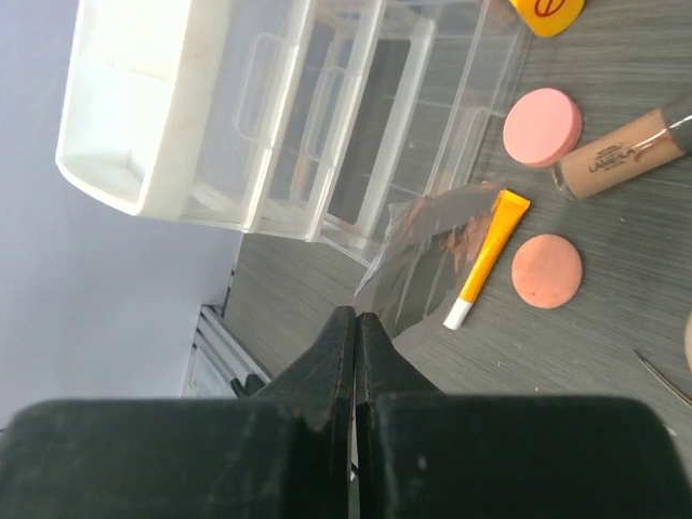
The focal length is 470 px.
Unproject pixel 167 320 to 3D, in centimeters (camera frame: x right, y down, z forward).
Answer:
(-29.7, 10.2, 78.6)

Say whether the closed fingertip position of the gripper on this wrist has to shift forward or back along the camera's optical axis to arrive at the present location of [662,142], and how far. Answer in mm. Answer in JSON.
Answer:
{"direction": "forward", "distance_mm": 110}

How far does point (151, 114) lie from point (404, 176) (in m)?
0.237

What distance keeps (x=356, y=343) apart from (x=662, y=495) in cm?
8.6

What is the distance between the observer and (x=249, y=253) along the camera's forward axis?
27.52 inches

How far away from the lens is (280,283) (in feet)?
2.037

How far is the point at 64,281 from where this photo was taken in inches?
26.82

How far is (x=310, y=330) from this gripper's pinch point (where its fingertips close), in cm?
41.8

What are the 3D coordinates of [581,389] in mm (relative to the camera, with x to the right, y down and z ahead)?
(159, 88, 307)

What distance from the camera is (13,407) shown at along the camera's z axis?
2.280 ft

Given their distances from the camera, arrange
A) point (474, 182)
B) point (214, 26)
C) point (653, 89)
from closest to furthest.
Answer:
point (653, 89)
point (214, 26)
point (474, 182)

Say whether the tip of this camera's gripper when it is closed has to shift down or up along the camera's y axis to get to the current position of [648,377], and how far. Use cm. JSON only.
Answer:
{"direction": "down", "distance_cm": 5.3}

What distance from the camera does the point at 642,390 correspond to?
10.91 inches

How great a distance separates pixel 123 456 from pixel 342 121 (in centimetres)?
41.1

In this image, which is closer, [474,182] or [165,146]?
[165,146]

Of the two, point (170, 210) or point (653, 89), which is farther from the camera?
point (170, 210)

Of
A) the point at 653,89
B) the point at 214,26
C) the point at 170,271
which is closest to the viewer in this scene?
the point at 653,89

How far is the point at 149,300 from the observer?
75.9cm

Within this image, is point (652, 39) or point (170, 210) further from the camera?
point (170, 210)

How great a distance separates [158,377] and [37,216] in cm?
32.6

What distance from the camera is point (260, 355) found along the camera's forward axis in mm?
651

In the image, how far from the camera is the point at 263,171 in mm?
390

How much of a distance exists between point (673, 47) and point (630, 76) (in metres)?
0.027

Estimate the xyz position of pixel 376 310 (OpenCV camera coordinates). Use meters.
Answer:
(0.010, 0.016, 0.150)

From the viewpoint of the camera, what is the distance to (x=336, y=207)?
530mm

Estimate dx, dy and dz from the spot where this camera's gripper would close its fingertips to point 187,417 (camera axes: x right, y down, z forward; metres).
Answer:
(-0.014, -0.009, -0.116)

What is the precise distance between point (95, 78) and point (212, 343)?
0.443 metres
